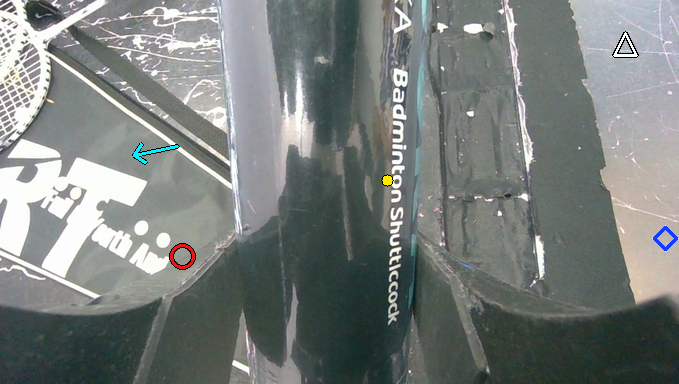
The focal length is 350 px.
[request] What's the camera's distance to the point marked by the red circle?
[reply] 28.5 centimeters
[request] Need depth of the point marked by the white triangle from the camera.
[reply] 29.1 centimeters
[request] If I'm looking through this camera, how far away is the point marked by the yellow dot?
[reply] 9.8 centimeters
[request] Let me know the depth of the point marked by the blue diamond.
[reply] 24.2 centimeters
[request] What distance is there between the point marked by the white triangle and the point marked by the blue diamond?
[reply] 16.6 centimeters
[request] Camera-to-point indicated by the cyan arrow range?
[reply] 32.6 centimeters
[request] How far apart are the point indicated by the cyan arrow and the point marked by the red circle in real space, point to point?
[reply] 11.6 centimeters
